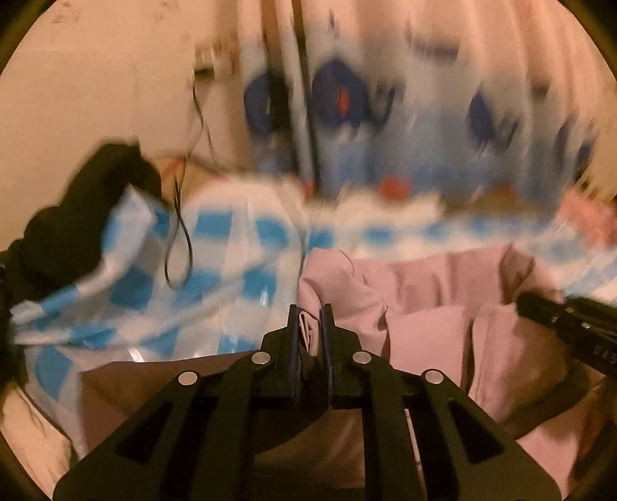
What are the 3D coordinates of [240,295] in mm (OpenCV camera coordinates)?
(-85, 56, 294)

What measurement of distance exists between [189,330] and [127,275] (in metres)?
0.10

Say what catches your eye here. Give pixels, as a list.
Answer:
- pink garment (432, 293)

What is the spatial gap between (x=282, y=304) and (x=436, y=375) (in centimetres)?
26.9

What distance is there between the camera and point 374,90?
0.50 metres

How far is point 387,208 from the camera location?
20.54 inches

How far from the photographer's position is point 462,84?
0.45 m

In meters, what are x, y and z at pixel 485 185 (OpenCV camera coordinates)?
(0.608, -0.225, 0.615)

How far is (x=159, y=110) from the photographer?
1.896ft

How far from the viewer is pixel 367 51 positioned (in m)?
0.45

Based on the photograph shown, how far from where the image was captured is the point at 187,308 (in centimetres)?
24.4

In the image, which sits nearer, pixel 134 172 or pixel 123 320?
pixel 123 320

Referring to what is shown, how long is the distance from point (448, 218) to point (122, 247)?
541 mm

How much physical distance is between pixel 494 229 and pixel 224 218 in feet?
1.67

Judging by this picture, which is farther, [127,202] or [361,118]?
[361,118]

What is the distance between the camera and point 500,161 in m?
0.57

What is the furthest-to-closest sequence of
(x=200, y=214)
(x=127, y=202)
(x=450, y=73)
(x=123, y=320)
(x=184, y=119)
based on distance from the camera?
(x=184, y=119) > (x=450, y=73) > (x=200, y=214) > (x=127, y=202) > (x=123, y=320)

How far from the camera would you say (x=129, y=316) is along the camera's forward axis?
200mm
